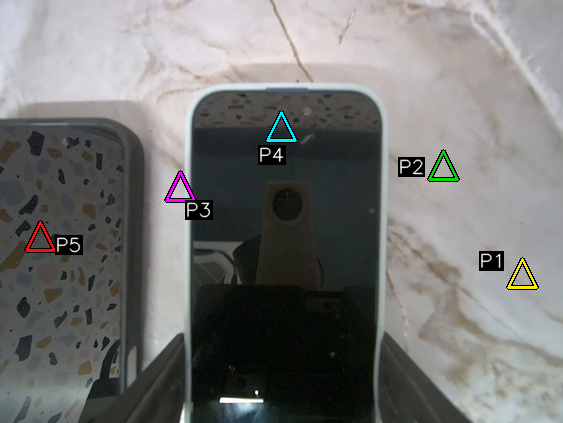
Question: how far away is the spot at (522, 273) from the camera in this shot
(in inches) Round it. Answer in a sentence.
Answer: It's about 4 inches away.

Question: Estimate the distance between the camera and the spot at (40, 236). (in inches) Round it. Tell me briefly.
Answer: Roughly 4 inches.

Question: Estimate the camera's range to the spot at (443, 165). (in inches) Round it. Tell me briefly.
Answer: Depth: 4 inches.

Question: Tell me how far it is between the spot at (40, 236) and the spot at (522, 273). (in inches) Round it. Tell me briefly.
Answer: approx 8 inches

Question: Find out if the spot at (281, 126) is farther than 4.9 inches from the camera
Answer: No

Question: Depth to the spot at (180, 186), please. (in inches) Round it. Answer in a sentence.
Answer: The spot at (180, 186) sits about 4 inches away.

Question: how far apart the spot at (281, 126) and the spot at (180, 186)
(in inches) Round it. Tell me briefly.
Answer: Somewhere around 2 inches.

